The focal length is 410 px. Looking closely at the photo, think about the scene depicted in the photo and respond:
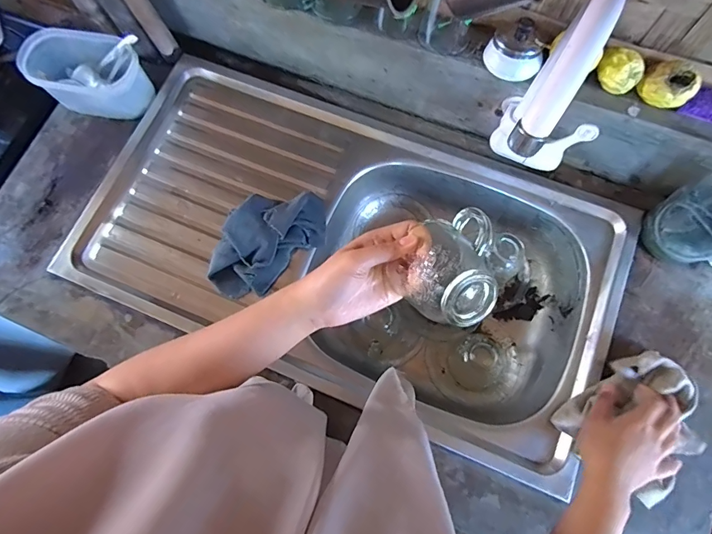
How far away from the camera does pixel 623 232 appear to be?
572mm

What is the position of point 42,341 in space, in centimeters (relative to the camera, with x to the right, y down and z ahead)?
(-82.4, 19.4, 106.9)

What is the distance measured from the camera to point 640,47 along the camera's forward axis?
1.633 feet

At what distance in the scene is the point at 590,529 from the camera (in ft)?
1.268

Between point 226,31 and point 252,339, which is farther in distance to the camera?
point 226,31

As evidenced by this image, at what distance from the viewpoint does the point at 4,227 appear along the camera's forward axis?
613 mm

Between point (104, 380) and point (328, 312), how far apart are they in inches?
8.46

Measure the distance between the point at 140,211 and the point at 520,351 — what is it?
0.625m

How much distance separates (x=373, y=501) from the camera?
26.1 centimetres

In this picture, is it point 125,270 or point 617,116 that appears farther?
point 125,270

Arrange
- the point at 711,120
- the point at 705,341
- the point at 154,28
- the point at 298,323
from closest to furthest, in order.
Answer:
the point at 298,323 < the point at 711,120 < the point at 705,341 < the point at 154,28

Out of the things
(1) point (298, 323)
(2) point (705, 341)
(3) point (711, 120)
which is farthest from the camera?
(2) point (705, 341)

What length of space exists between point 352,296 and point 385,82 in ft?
1.276

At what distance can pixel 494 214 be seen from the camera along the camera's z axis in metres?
0.651

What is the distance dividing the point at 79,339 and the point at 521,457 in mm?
616

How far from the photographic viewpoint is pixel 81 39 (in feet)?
2.043

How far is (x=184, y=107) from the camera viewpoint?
0.664 meters

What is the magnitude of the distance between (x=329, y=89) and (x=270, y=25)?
0.412 ft

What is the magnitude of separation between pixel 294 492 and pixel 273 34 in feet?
1.992

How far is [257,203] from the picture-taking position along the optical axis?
1.891 ft

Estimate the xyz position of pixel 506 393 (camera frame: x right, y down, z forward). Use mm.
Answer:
(226, 189, 618)

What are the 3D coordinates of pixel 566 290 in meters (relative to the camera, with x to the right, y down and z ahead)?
(0.313, 0.035, 0.610)

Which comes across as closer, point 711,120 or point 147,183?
point 711,120
